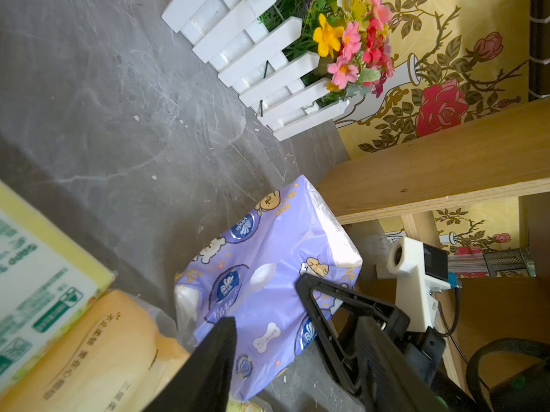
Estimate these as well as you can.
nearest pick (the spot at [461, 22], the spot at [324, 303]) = the spot at [324, 303]
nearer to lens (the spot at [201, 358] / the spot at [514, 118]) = the spot at [201, 358]
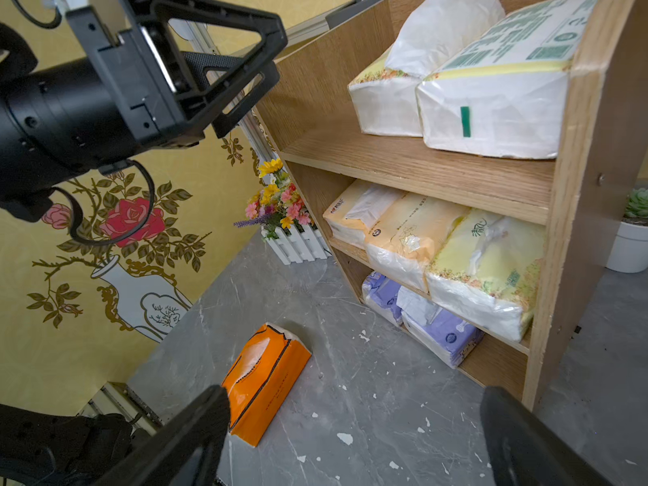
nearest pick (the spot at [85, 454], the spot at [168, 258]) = the spot at [85, 454]
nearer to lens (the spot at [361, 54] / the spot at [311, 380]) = the spot at [361, 54]
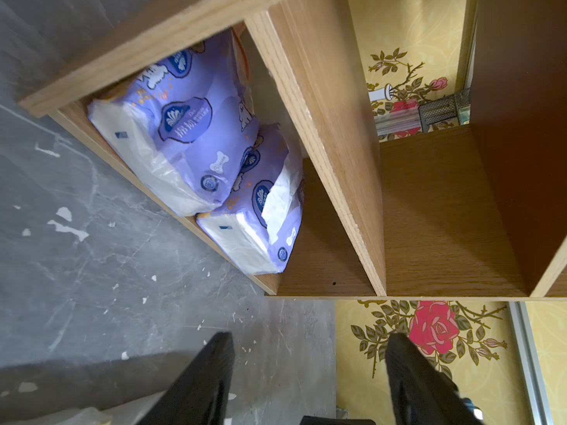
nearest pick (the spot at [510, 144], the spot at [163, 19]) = the spot at [163, 19]
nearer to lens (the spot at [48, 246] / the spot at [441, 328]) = the spot at [48, 246]
